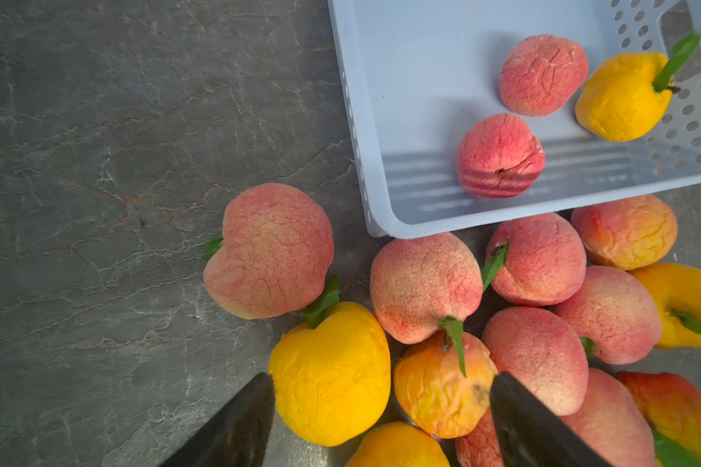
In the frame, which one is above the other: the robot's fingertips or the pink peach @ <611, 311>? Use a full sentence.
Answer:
The pink peach @ <611, 311> appears above the robot's fingertips in the frame.
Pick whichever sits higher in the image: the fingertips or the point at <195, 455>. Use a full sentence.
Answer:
The fingertips are higher in the image.
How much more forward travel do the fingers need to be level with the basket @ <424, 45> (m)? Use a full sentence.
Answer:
In the gripper's forward direction, the gap from the tips to the basket @ <424, 45> measures 0.228 m.
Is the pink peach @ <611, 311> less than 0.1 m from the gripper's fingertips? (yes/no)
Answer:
No.
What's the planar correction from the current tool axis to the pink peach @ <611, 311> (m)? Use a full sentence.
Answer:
It's 0.165 m to the right and 0.047 m down in the gripper's frame.
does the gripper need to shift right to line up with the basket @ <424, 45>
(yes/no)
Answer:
Yes.
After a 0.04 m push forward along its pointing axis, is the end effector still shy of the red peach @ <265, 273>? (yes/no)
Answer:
Yes.
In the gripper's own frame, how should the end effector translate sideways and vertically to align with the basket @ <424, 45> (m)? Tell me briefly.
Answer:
It's 0.040 m to the right and 0.120 m up.
